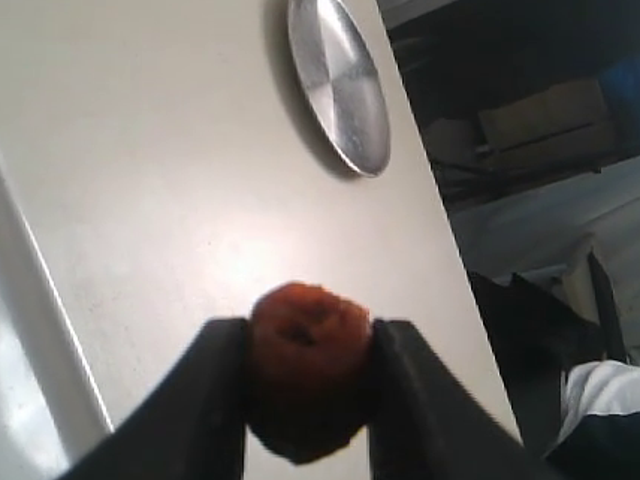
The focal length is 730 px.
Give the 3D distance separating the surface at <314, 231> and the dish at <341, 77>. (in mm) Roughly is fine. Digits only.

199

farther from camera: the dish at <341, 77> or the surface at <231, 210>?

dish at <341, 77>

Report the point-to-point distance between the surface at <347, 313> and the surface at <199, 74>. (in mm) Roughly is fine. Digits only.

402

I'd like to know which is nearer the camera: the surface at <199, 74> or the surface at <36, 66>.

surface at <36, 66>

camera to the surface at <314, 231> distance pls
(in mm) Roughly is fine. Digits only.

583

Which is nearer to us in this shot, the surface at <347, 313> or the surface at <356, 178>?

surface at <347, 313>

